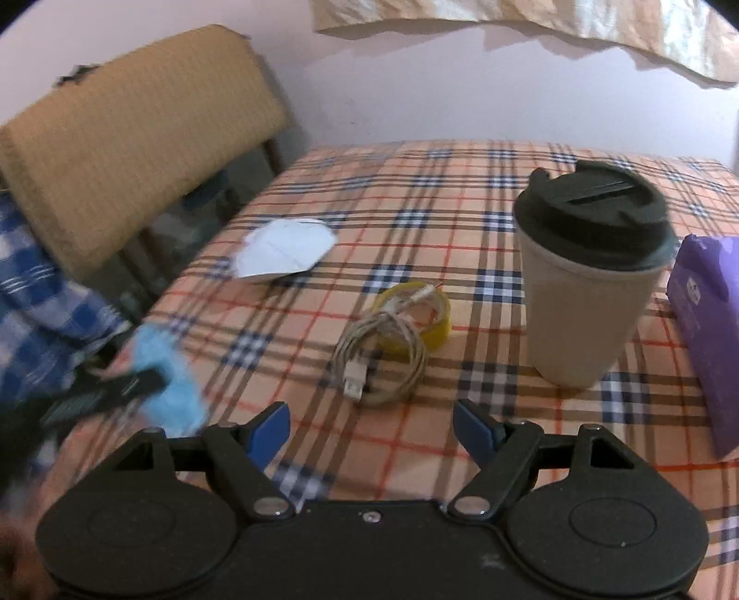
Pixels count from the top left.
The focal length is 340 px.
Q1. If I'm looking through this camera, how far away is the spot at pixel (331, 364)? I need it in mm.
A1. 251 millimeters.

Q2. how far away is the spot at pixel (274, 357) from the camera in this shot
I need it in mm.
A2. 269 millimeters.

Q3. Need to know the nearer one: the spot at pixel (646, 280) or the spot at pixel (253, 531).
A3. The spot at pixel (253, 531).

